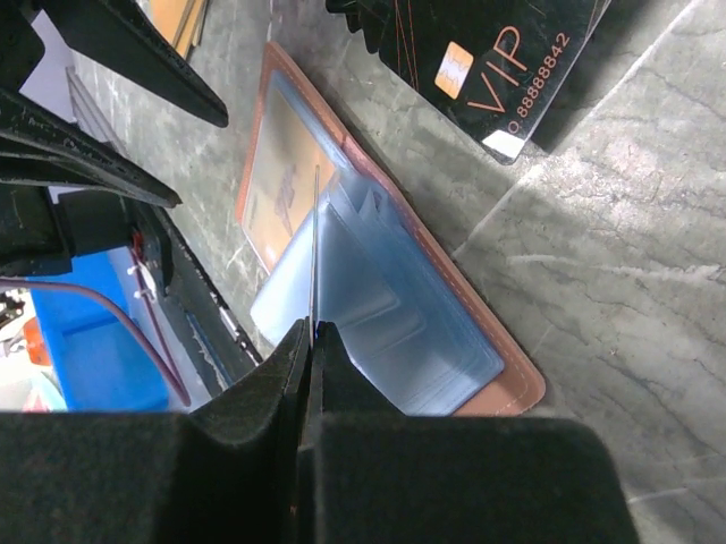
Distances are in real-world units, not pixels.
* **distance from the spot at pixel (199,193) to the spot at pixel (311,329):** 22.2 cm.
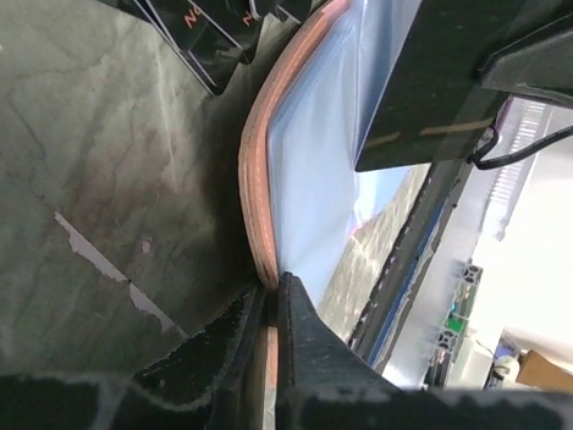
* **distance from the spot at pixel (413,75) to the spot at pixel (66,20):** 12.1 cm.
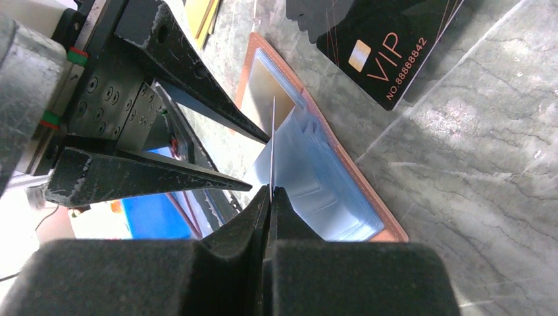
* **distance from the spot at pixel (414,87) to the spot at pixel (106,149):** 13.3 cm.
